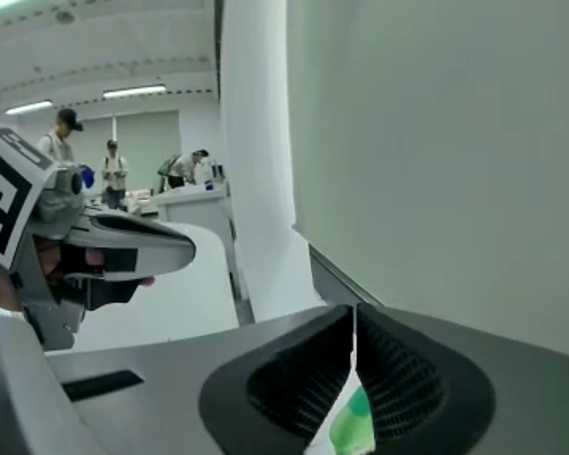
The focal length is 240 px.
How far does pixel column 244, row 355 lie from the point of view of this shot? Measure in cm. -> 7.5 centimetres.
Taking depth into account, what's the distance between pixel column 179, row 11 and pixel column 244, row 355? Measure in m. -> 3.610 metres.
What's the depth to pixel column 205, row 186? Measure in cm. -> 191.4 centimetres.
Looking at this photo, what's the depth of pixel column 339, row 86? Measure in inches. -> 12.2 inches.
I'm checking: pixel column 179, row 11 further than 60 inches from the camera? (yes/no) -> Yes.
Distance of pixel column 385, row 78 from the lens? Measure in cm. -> 20.5 centimetres.
